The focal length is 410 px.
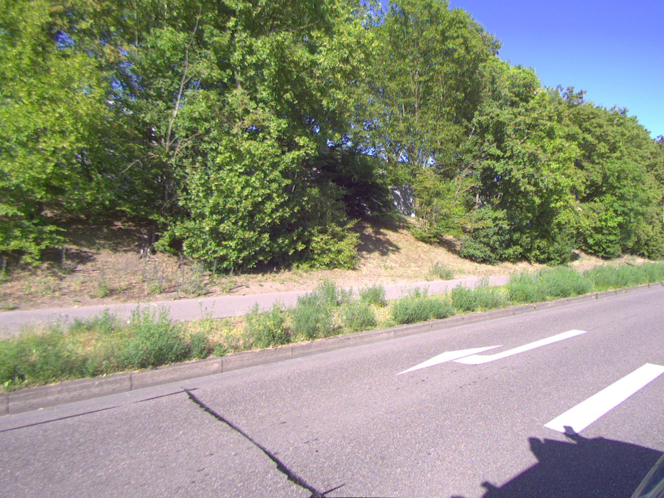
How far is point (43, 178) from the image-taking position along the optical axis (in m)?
8.80

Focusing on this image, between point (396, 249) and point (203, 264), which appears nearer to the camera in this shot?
point (203, 264)

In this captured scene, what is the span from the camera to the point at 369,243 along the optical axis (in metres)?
16.0

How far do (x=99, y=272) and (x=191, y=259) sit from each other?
2.12 meters

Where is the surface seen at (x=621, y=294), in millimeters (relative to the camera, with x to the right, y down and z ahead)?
(9649, 1459, 13262)

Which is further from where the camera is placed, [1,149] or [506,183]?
[506,183]

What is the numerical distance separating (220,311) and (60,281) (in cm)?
364

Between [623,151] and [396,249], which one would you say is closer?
[396,249]

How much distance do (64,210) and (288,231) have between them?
5920mm

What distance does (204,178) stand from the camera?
10584 mm

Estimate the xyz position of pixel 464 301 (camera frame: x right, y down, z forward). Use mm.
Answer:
(2761, 1059, 8480)

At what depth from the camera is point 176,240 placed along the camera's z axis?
11.7m

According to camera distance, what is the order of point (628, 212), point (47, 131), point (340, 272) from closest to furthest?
point (47, 131) < point (340, 272) < point (628, 212)

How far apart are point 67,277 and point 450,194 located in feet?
58.4

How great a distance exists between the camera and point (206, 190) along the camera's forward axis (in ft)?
33.2

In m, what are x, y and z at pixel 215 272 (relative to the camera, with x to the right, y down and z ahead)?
(-2.92, 0.55, 10.53)

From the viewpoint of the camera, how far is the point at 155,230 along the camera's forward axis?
34.8ft

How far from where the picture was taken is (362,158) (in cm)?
1615

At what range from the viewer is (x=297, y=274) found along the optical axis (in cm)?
1174

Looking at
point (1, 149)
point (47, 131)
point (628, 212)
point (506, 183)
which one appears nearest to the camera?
point (47, 131)

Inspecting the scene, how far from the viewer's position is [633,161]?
24.7m

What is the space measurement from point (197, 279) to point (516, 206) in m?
15.6

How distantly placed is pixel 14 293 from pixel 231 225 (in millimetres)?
4301
